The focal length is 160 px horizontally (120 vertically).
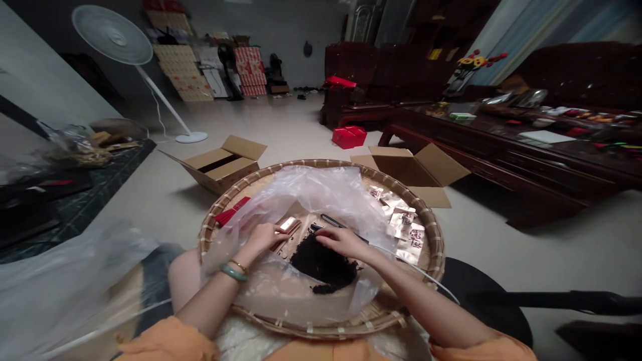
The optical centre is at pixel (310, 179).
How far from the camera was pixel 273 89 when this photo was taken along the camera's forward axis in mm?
4239

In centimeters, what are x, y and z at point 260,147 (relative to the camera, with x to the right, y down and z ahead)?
(-32.2, -27.6, 100.9)

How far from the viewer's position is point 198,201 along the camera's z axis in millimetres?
1116

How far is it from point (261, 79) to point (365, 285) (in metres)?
5.416

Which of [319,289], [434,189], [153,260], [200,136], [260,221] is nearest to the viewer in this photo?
[319,289]

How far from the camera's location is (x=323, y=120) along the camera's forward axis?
2.368 m

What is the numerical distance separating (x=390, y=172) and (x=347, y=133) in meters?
0.789

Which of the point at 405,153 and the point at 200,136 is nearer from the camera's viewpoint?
the point at 405,153

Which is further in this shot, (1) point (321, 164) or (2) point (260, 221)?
(1) point (321, 164)

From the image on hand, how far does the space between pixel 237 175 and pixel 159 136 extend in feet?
6.021

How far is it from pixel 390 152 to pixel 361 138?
571mm

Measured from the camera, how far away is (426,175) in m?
0.940

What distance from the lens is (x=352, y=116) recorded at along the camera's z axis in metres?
1.846

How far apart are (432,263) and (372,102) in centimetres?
219.9

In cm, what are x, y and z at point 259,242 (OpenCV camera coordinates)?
(-11.2, 18.4, 34.9)

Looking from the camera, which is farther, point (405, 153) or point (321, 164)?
point (405, 153)

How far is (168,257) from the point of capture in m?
0.611

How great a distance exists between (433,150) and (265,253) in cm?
114.2

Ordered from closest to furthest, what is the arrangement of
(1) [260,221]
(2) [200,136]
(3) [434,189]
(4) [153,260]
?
(1) [260,221], (4) [153,260], (3) [434,189], (2) [200,136]

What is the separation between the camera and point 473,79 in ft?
7.136

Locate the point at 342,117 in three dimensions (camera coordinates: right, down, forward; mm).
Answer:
(374, -954, 1782)

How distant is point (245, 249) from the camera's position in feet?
1.098

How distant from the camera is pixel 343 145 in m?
1.721
